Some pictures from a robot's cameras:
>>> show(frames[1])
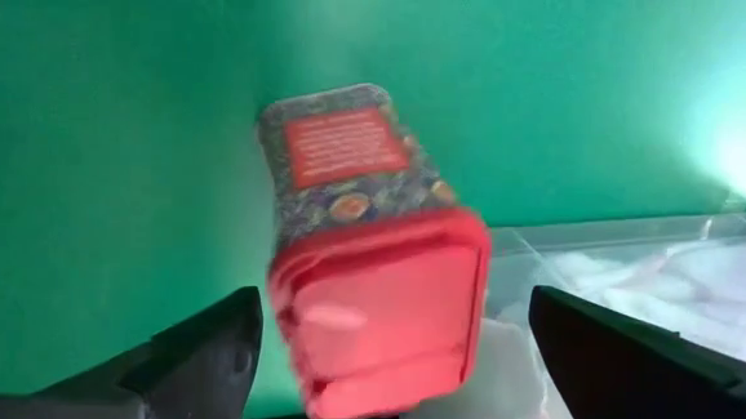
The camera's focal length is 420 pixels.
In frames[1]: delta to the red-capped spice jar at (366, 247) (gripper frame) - Left 1 cm, up 3 cm, back 3 cm
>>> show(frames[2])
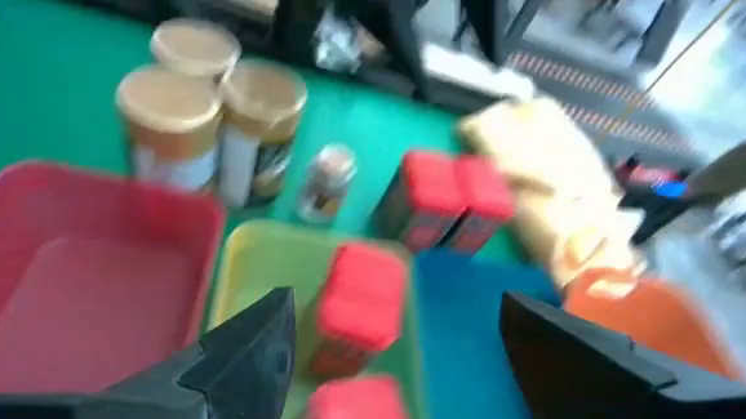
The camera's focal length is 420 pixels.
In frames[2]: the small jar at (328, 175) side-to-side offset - Left 4 cm
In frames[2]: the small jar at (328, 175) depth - 35 cm
